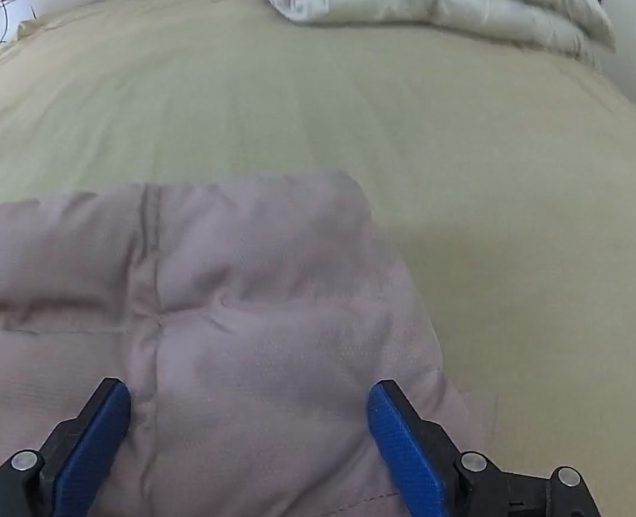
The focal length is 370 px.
Query: How far is it from the spot at pixel (x=545, y=232) over to the spot at pixel (x=146, y=306)? (Unit: m)
Result: 0.252 metres.
Query: Compute the depth of the spot at pixel (x=463, y=382) in camera coordinates. (Unit: m)
Result: 0.157 metres.
Query: Let me know the depth of the spot at pixel (x=545, y=232). (Unit: m)
Result: 0.229 metres.
Query: Guess how far the spot at pixel (x=297, y=293) is from the lens. (Unit: m)
Result: 0.132 metres.
Query: Depth difference? the spot at pixel (x=228, y=27) vs. the spot at pixel (x=70, y=352). (Unit: m)
Result: 0.428 metres.
Query: Is the spot at pixel (x=146, y=306) more in the foreground than the spot at pixel (x=422, y=85)? Reply YES or NO.
Result: YES.
